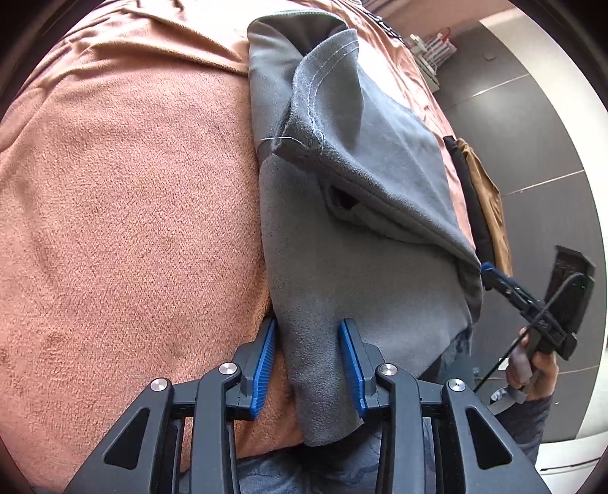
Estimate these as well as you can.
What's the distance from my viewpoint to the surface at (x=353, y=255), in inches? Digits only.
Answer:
7.0
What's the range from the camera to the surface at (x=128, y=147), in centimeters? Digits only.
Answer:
12.9
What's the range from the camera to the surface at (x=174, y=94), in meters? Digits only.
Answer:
0.152
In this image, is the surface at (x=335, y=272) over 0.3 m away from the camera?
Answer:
no
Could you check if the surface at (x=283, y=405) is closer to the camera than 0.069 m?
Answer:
no
